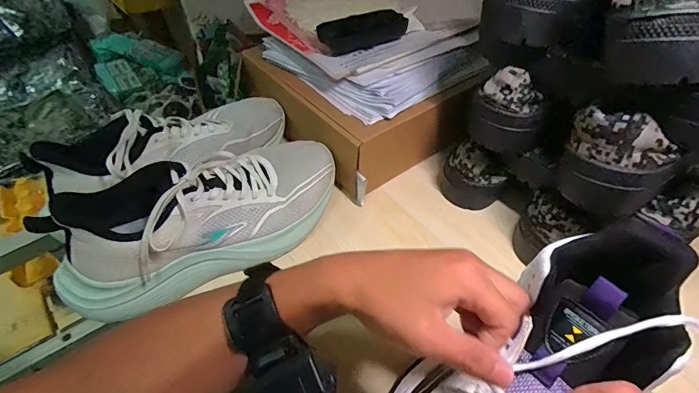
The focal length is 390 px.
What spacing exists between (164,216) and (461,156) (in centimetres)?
30.2

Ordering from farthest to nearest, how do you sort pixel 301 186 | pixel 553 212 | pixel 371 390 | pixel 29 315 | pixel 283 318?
pixel 29 315, pixel 301 186, pixel 553 212, pixel 371 390, pixel 283 318

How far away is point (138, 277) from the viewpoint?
1.100 ft

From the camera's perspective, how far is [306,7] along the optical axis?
0.536 m

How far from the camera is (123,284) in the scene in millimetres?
333

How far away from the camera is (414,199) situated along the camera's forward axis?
1.556ft

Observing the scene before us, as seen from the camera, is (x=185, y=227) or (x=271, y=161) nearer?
(x=185, y=227)

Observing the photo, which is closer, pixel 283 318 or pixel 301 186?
pixel 283 318

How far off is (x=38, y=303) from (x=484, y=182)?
0.803m

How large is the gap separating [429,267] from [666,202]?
0.229m

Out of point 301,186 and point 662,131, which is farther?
point 301,186

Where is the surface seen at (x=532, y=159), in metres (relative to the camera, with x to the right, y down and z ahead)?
(0.186, -0.038, 0.393)

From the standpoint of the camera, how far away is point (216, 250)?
14.46 inches

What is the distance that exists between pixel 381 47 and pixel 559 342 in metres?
0.376

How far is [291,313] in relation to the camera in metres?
0.261

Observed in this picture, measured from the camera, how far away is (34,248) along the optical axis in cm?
53.1

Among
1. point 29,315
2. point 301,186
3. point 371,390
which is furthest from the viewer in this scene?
point 29,315

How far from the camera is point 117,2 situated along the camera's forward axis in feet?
3.665

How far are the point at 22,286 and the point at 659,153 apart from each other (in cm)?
89.0

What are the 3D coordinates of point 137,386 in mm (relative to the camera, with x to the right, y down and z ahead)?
(-142, 128, 260)

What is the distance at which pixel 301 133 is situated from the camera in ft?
1.619

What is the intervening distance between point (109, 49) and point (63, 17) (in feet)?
0.613

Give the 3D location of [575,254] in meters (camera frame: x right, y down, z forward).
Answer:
(0.166, 0.043, 0.285)
